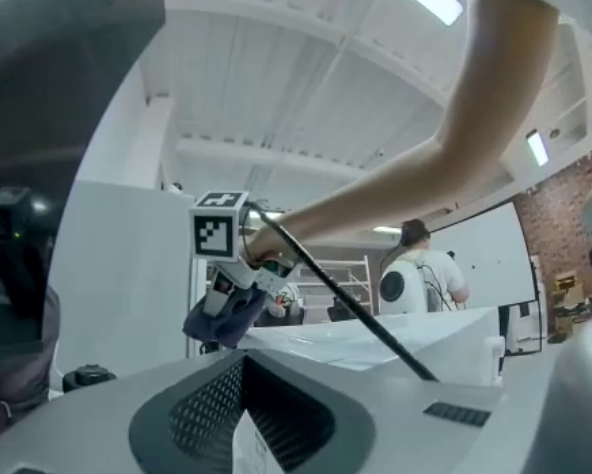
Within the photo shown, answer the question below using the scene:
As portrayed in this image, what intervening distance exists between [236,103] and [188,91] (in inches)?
19.47

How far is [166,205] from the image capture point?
662 millimetres

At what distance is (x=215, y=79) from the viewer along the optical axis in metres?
1.492

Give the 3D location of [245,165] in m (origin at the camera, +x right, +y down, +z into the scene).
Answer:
(-0.681, -1.020, 2.726)

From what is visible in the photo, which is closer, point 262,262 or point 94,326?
point 262,262

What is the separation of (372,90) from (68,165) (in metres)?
2.470

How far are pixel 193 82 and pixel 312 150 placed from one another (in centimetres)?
166.2

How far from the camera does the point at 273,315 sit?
179.2cm

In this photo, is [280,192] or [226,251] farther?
[280,192]

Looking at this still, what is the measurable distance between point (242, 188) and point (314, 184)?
46.73 inches

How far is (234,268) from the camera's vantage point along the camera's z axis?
25.2 cm

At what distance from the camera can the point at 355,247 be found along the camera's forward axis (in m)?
4.782

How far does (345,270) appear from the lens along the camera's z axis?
447.9cm

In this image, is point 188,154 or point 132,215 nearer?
point 132,215

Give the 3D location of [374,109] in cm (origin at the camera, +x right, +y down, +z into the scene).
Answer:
(91.6, -139.6, 210.9)

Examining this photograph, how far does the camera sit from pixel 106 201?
527mm

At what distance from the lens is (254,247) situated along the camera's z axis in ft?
0.876

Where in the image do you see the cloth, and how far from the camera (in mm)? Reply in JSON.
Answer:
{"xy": [220, 319], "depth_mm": 282}
